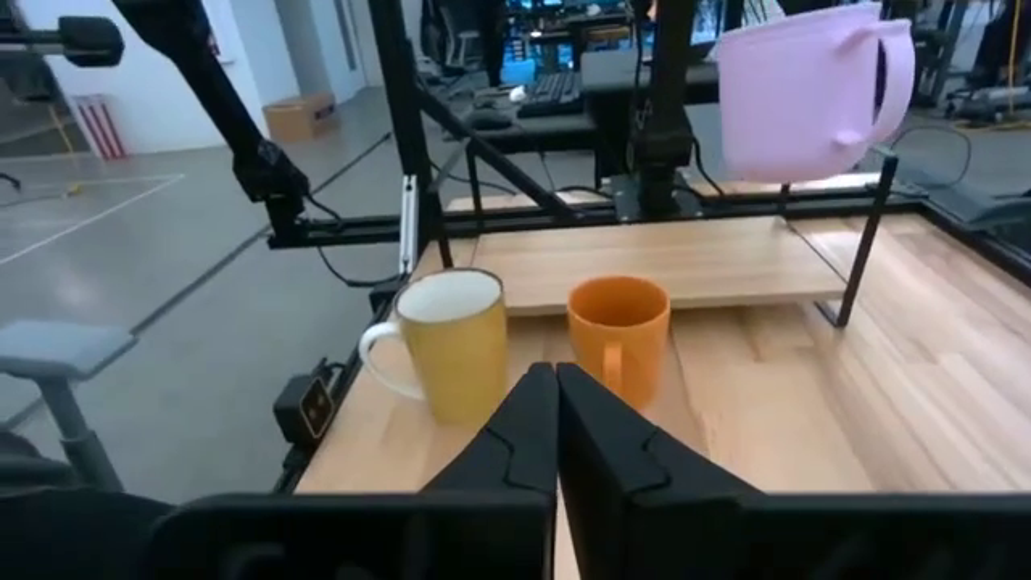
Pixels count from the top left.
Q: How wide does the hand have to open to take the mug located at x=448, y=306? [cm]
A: Roughly 11.7 centimetres.
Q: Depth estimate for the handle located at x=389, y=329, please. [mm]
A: Its depth is about 440 millimetres.
